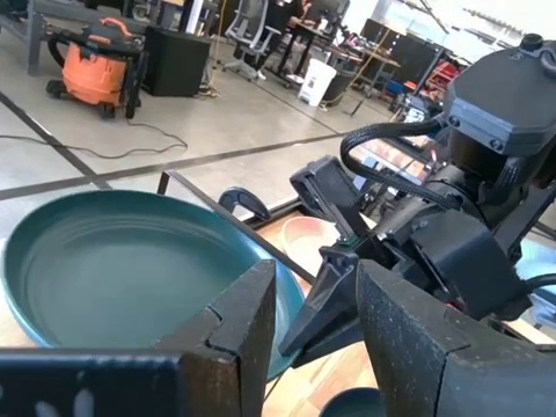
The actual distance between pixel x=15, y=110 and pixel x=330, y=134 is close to 3.30 m.
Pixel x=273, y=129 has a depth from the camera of 4.15 m.
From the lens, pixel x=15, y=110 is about 2.50 m away.
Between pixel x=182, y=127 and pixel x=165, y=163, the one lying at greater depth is pixel x=182, y=127.
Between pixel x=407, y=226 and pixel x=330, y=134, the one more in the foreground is pixel x=407, y=226.
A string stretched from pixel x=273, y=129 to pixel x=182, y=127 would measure 1.18 m.
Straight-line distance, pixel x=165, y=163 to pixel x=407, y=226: 2.59 m.
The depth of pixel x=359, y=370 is 0.50 m.
